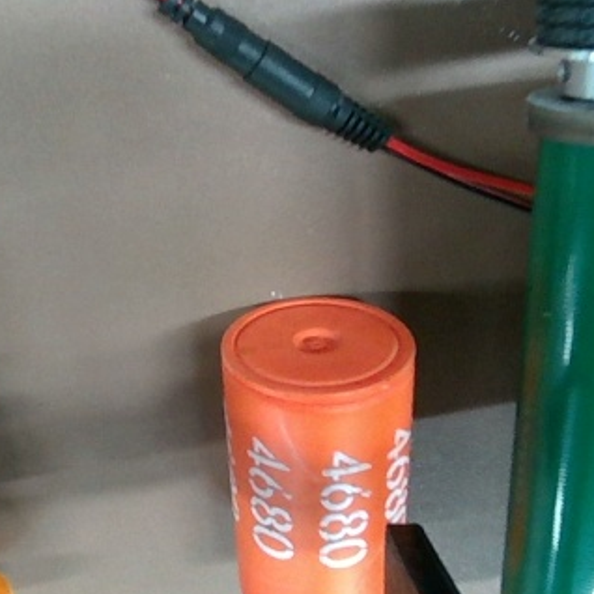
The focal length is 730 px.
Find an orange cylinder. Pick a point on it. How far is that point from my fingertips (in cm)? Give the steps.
Where the fingertips would meet: pixel (175, 543), depth ≈ 16.4 cm
Orange cylinder: pixel (316, 368), depth ≈ 16.3 cm
Forward = object depth − fingertip depth = 16.3 − 16.4 = -0.1 cm
Right of the fingertips ≈ 3.2 cm
Down from the fingertips ≈ -4.0 cm
Distance = √(forward² + right² + down²) = √((-0.1)² + 3.2² + (-4.0)²) = 5.1 cm
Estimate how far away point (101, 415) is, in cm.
19.9
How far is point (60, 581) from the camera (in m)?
0.221
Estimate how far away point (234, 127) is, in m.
0.172
